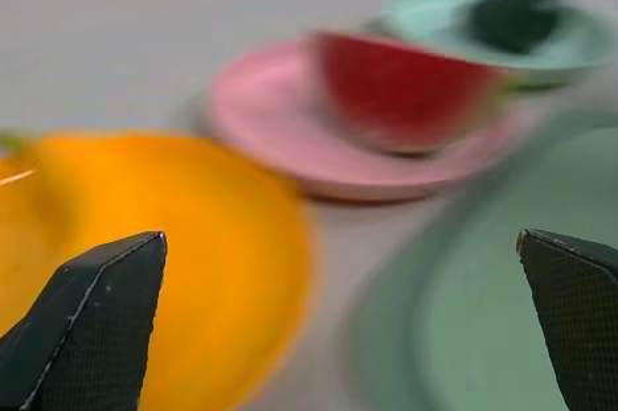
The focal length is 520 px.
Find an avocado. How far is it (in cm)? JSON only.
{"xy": [515, 16], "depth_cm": 42.8}
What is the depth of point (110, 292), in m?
0.076
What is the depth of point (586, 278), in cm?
8.0
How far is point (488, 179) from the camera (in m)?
0.289
